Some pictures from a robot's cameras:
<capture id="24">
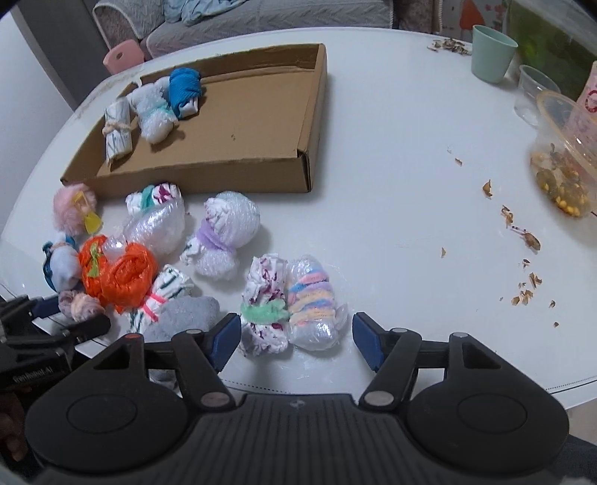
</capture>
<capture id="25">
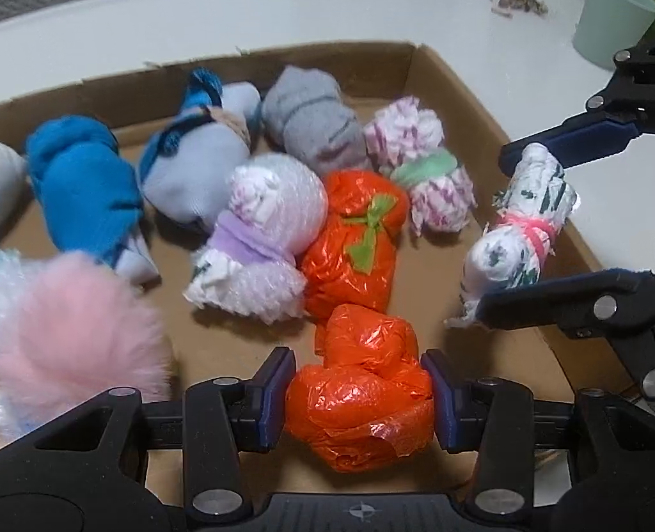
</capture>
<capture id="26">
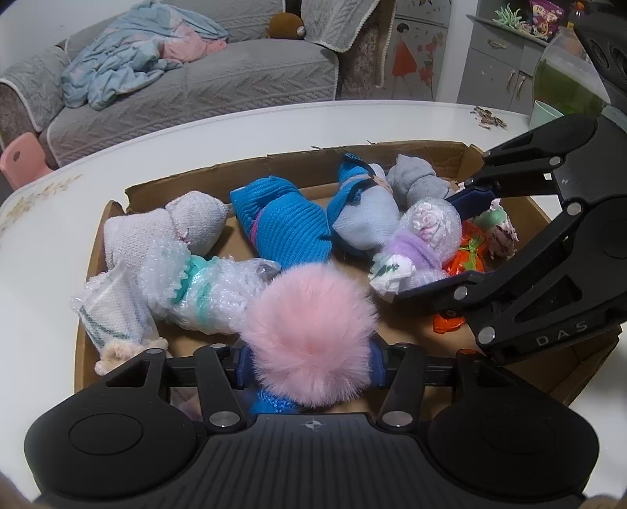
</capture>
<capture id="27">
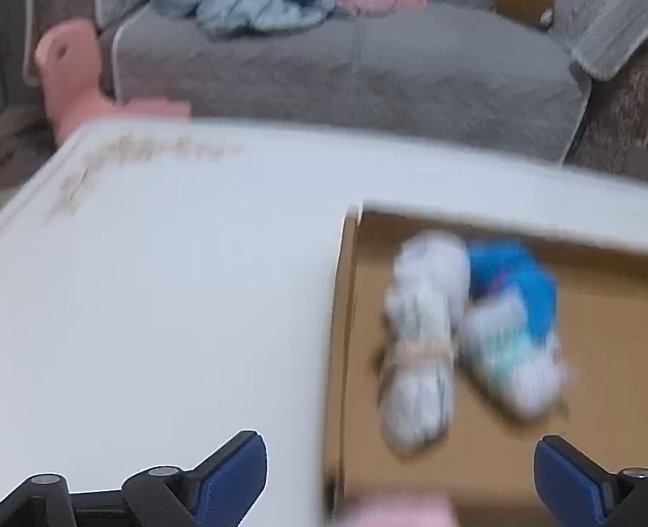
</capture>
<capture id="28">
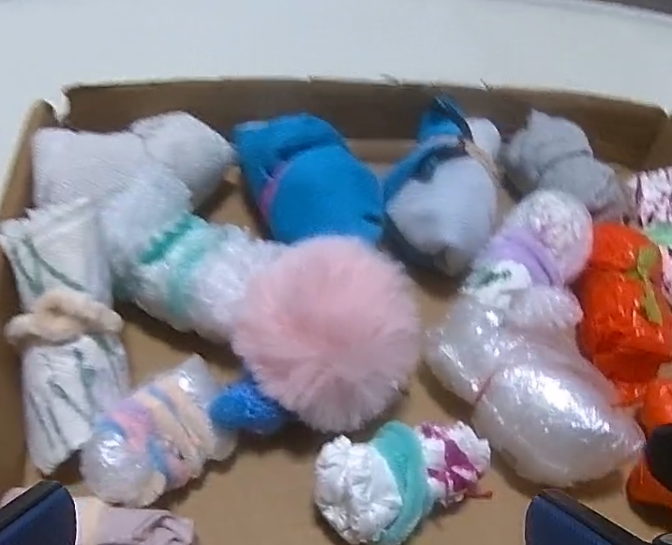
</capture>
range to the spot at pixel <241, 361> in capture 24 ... 18.6 cm
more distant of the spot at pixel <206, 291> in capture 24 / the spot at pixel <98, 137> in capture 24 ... The spot at pixel <98, 137> in capture 24
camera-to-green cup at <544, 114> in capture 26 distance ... 30.0 cm
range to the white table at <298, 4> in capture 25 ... 36.8 cm
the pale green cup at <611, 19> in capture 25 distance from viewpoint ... 34.4 cm
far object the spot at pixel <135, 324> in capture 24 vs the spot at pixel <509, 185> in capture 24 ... The spot at pixel <509, 185> in capture 24
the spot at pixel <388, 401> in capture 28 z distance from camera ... 23.4 cm
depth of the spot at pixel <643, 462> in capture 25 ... 6.0 cm
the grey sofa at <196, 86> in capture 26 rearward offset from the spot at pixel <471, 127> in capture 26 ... 43.6 cm
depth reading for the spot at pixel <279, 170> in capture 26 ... 22.2 cm
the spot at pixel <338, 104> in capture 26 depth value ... 39.5 cm
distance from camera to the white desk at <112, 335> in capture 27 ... 37.2 cm
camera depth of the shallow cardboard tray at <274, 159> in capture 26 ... 21.5 cm
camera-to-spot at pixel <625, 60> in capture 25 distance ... 14.5 cm
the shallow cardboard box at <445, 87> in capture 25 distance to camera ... 24.1 cm
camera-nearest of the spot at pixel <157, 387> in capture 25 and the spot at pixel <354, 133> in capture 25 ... The spot at pixel <157, 387> in capture 25
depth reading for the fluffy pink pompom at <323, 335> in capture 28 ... 21.9 cm
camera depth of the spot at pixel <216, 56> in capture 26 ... 92.0 cm
